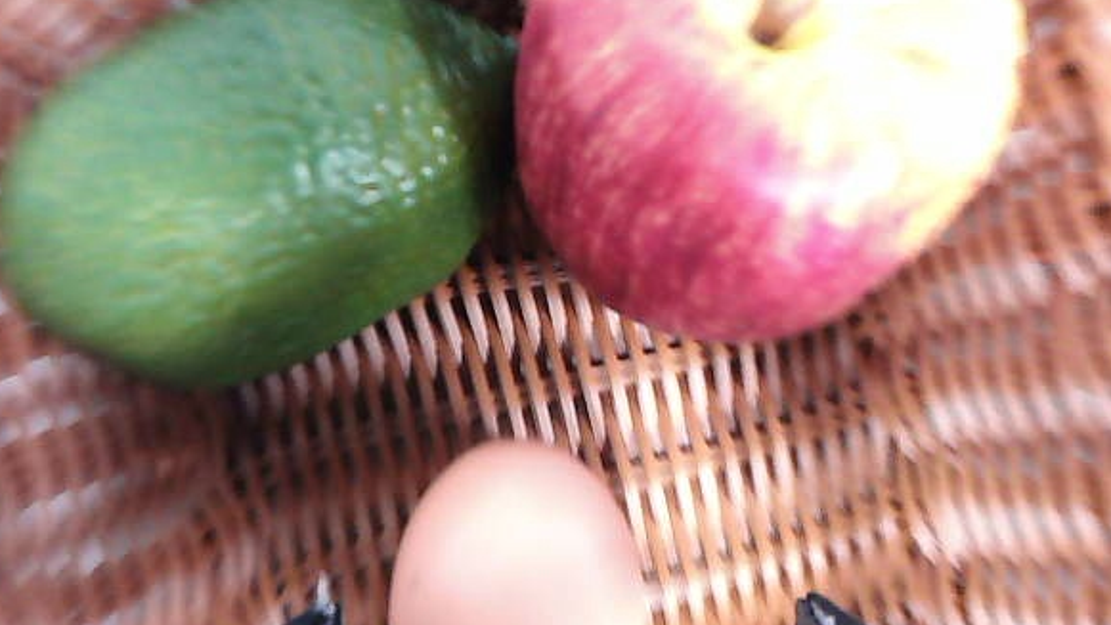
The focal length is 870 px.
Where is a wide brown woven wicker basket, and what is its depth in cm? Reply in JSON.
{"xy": [941, 459], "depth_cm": 16.7}
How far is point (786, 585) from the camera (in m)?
0.18
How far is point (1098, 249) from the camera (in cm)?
13.2
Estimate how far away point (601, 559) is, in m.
0.14
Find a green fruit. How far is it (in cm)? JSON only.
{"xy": [274, 169], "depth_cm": 11.9}
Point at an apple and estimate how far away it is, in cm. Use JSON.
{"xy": [750, 130], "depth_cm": 10.4}
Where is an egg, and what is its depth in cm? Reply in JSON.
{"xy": [521, 616], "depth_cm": 13.6}
